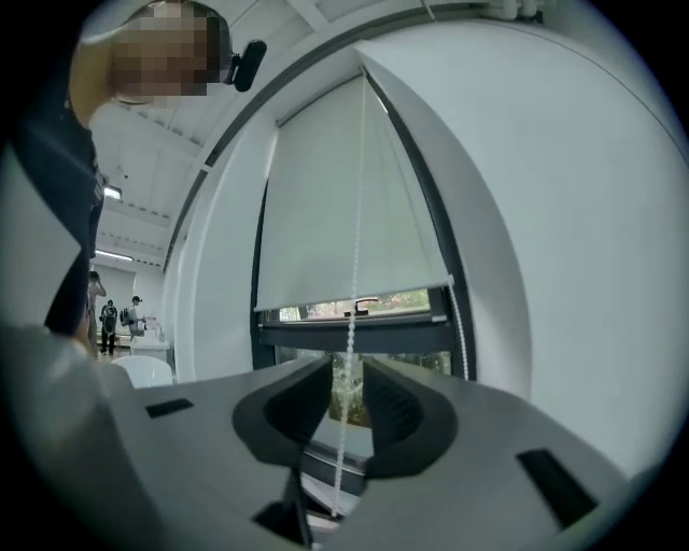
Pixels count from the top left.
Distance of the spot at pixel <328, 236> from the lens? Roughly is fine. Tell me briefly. Roughly 49 centimetres from the viewpoint.
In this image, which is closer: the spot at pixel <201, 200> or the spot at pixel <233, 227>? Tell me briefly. The spot at pixel <233, 227> is nearer.
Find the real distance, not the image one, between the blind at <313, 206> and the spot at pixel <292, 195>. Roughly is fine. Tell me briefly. Just about 17 centimetres.
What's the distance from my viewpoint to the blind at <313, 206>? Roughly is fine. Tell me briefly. About 55 centimetres.
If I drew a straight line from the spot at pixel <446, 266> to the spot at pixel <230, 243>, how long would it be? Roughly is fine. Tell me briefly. About 79 centimetres.
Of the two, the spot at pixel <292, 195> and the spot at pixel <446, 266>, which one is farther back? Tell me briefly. The more distant is the spot at pixel <292, 195>.
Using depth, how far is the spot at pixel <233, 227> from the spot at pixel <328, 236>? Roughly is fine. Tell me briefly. roughly 49 centimetres
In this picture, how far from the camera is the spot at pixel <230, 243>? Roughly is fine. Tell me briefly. Roughly 61 centimetres.
